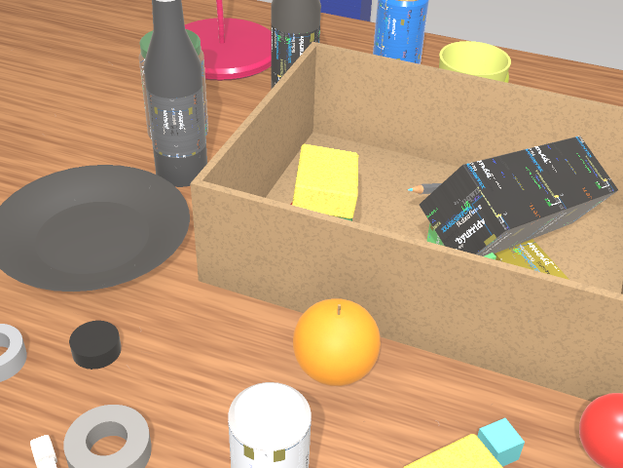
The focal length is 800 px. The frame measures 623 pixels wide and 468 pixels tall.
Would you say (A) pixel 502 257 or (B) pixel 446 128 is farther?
(B) pixel 446 128

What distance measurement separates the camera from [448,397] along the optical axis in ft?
2.26

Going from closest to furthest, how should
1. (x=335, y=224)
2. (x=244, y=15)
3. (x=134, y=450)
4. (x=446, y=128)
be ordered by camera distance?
(x=134, y=450) < (x=335, y=224) < (x=446, y=128) < (x=244, y=15)

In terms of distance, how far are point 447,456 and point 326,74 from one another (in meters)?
0.50

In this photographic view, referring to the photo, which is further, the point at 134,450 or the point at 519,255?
the point at 519,255

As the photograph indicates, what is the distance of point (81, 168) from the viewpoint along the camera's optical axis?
2.918 feet

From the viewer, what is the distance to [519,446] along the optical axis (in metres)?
0.63

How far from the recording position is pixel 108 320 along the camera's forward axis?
746mm

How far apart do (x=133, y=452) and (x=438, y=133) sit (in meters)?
0.51

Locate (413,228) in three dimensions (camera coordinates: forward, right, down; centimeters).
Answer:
(85.8, 10.9, -0.6)

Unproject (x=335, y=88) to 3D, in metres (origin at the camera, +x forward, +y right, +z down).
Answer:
(0.946, 0.028, -0.172)

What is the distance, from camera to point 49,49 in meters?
1.14

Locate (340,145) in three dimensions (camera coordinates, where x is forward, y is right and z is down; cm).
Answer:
(97.4, 3.5, -10.7)

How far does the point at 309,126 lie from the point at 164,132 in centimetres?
19.4

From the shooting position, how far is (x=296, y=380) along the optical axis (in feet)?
2.29

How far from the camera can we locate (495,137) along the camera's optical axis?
90.6 cm

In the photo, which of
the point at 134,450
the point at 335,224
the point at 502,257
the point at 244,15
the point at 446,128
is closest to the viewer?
the point at 134,450

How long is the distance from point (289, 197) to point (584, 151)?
0.31 metres

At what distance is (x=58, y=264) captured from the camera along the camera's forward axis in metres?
0.80

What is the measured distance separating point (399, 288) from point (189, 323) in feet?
0.66

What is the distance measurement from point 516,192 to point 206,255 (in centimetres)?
29.2

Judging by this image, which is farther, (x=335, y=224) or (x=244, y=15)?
(x=244, y=15)

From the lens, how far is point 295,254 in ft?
2.35
